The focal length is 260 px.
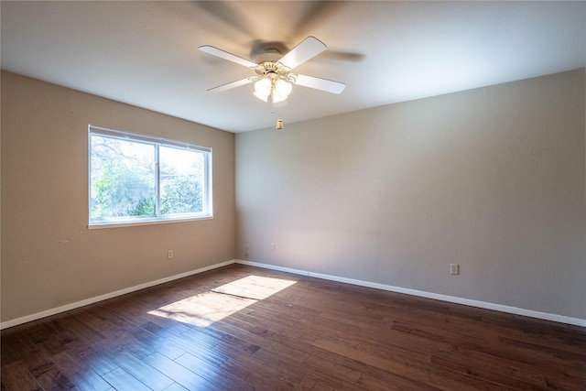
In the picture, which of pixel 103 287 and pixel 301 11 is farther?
pixel 103 287

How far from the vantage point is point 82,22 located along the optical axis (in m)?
1.73

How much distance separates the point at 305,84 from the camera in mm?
2186

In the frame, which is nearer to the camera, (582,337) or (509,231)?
(582,337)

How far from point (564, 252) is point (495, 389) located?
1.68m

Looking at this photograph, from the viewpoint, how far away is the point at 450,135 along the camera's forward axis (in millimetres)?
2947

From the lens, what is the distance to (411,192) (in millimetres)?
3168

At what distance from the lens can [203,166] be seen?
14.3ft

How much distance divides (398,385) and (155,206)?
3403 millimetres

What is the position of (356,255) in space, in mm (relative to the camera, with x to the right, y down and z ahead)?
(856, 800, 3523)

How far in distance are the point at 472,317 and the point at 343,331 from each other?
134 cm

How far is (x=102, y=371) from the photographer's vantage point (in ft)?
5.86

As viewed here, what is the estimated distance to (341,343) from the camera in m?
2.11

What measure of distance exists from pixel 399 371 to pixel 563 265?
200 centimetres

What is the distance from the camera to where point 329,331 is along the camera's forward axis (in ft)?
7.59

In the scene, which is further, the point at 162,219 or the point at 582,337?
the point at 162,219

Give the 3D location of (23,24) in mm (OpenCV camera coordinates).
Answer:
(-1775, -1127, 1725)

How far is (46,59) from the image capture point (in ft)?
7.10

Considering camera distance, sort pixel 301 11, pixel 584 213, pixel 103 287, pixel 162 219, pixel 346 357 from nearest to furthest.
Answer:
pixel 301 11
pixel 346 357
pixel 584 213
pixel 103 287
pixel 162 219

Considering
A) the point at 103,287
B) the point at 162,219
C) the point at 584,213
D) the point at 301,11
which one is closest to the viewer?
the point at 301,11

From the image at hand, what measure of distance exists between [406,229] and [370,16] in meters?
2.35

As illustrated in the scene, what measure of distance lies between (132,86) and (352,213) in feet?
9.71

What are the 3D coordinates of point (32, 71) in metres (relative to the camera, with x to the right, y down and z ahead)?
(-2.37, -1.12, 2.38)
